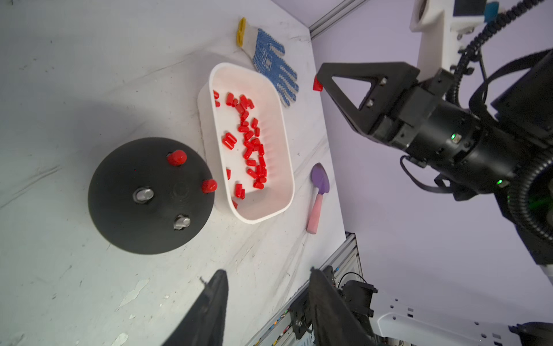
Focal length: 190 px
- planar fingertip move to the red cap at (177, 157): 0.084 metres left; 0.019 metres up
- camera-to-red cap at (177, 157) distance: 0.173 metres
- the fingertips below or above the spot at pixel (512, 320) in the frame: above
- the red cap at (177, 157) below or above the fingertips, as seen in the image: above
